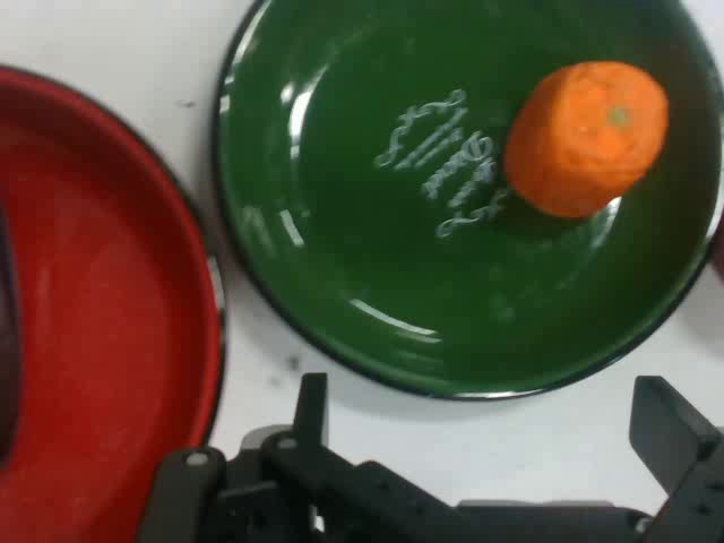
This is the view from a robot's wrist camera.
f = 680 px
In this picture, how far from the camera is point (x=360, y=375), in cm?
29.0 cm

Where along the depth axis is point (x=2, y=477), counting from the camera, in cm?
29.8 cm

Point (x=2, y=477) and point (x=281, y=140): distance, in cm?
19.1 cm

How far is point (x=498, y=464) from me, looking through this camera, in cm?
30.7 cm

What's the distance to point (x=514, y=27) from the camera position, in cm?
32.5 cm

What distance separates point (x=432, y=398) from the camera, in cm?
31.0 cm

